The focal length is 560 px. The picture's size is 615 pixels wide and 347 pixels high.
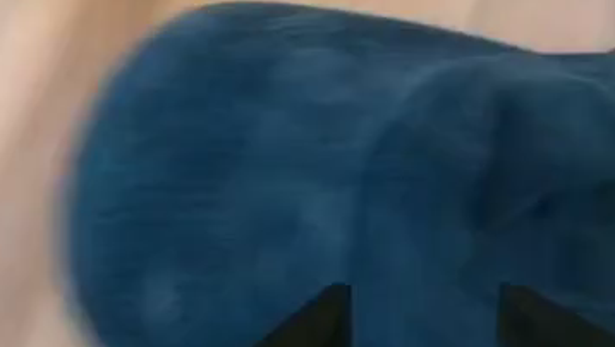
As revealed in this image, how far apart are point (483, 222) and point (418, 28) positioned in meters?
0.074

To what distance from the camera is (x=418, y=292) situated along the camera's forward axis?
0.493ft

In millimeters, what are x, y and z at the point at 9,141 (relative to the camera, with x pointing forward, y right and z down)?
(201, -99, -10)

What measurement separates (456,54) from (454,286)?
76 mm

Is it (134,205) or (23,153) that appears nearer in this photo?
(134,205)

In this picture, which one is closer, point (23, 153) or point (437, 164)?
point (437, 164)

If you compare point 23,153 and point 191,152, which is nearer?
point 191,152

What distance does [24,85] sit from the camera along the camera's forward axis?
0.209 meters

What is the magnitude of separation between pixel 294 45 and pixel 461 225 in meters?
0.074

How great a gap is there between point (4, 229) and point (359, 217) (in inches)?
4.68

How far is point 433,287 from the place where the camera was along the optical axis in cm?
15.2

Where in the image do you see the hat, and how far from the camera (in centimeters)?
[390, 210], 15.1 centimeters

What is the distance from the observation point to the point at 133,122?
0.540ft

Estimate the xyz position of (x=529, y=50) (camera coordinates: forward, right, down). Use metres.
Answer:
(0.220, 0.090, -0.050)

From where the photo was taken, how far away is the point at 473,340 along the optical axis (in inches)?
6.01

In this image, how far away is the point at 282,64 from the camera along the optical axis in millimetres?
169

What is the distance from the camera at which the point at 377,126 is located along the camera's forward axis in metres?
0.154

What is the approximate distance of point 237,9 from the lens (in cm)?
18.4
